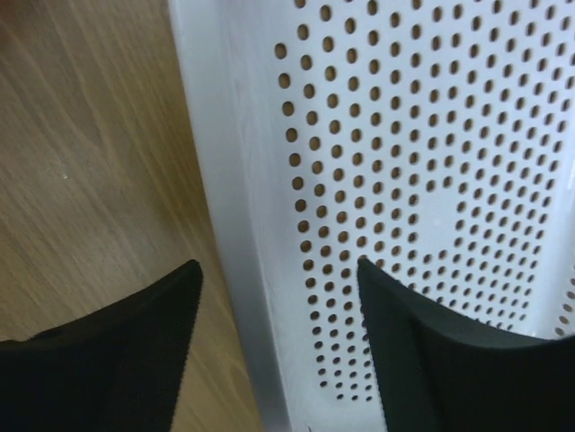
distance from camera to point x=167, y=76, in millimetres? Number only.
149

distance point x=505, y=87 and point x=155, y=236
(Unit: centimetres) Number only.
20.1

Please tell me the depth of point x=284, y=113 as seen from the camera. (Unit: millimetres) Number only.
168

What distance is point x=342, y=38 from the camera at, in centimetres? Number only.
16.1

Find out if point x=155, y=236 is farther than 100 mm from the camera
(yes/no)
yes

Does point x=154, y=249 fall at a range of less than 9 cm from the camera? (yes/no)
no

